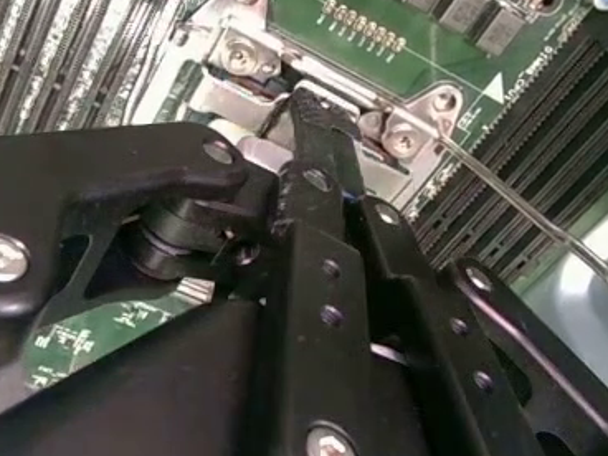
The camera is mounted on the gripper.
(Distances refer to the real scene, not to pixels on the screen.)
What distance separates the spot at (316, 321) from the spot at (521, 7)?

0.104 m.

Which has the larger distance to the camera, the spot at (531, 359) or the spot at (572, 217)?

The spot at (572, 217).

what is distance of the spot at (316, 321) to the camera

0.081 m.

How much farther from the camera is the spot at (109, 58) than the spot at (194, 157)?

0.044 m.

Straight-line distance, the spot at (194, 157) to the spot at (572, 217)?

0.123 m.

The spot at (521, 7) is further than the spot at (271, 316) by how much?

0.067 m.

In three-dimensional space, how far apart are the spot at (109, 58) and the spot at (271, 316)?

0.095 m.

